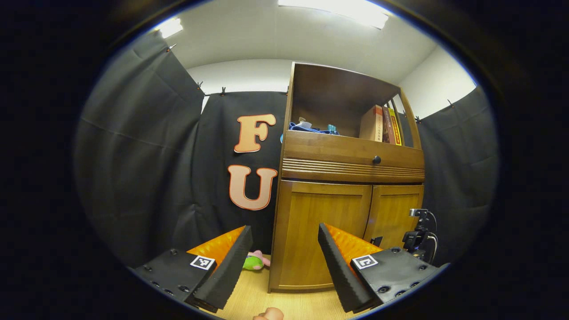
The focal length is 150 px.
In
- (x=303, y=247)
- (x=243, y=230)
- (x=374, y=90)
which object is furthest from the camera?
(x=374, y=90)

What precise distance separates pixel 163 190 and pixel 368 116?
1.22 meters

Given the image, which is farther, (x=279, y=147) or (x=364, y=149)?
(x=279, y=147)

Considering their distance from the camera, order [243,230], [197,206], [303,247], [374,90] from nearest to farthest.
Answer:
[243,230] → [303,247] → [374,90] → [197,206]

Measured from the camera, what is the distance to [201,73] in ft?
4.23

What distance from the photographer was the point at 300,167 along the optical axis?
1.214ft

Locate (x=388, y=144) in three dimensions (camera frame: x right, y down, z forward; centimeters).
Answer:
(34.2, -6.6, 37.2)

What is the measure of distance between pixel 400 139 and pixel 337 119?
400 mm

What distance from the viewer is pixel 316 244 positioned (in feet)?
1.12

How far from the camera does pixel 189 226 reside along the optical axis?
687mm

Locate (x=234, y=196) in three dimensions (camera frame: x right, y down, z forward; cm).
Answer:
(-31.3, 24.5, 84.0)

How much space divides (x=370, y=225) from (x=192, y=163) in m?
1.03

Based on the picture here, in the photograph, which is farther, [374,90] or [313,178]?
[374,90]

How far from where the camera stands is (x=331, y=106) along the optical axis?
2.603 ft

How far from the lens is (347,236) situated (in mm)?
107

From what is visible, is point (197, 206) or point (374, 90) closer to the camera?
point (374, 90)

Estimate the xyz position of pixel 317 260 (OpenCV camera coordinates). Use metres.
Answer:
(0.104, 0.349, 0.335)

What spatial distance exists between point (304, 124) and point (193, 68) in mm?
2212

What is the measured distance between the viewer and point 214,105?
0.97 metres

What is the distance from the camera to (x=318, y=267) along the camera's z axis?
0.33 m

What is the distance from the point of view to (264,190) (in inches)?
32.42

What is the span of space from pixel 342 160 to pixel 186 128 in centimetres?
94.1

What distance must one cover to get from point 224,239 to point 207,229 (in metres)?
0.96
